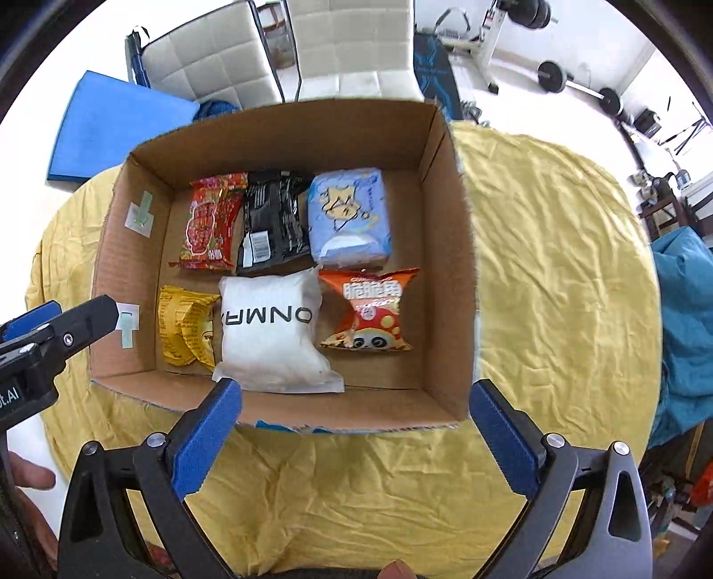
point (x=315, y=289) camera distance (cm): 22.2
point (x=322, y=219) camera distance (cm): 23.5
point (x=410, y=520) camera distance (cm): 22.2
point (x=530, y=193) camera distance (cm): 27.0
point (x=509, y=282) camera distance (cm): 25.8
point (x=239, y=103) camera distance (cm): 61.6
